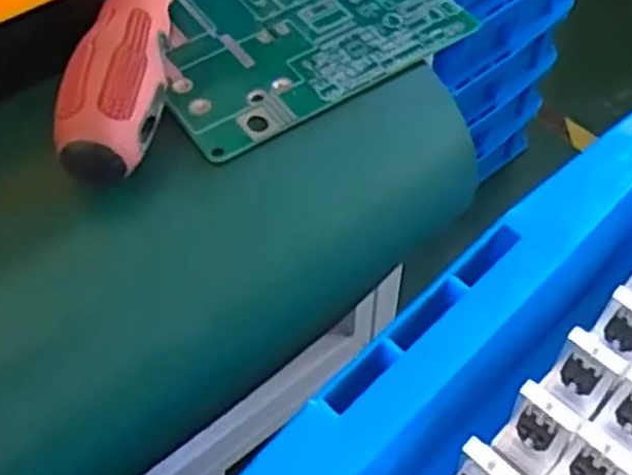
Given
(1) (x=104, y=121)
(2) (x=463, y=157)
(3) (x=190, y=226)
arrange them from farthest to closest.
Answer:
(2) (x=463, y=157) > (3) (x=190, y=226) > (1) (x=104, y=121)

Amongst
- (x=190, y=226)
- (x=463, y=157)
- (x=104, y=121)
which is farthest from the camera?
(x=463, y=157)

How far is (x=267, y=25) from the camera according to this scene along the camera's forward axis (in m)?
0.32

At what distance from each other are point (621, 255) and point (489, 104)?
0.83 metres

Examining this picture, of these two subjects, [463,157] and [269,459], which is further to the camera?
[463,157]

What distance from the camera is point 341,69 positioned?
30.2cm

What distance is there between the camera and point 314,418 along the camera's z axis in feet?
0.95

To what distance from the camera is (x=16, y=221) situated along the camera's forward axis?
280mm

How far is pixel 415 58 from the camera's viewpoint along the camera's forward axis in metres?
0.30

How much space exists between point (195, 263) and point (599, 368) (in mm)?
180

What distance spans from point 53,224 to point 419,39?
0.501 feet

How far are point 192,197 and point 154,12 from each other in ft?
0.23

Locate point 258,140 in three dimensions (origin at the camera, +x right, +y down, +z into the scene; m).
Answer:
(-0.020, -0.034, 0.284)

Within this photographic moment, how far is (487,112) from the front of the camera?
47.79 inches

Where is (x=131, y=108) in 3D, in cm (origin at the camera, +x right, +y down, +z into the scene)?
(-5.9, -4.1, 25.6)

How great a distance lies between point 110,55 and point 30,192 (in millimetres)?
57

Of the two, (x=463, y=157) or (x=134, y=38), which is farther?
(x=463, y=157)

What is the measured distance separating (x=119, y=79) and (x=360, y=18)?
0.11 m

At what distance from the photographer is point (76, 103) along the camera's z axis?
0.25m

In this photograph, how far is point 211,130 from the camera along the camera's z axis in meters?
0.28

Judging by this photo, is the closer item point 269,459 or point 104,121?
point 104,121

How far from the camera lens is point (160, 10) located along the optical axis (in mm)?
297

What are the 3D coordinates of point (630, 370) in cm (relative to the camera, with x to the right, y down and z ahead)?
(13.0, 5.5, 33.7)
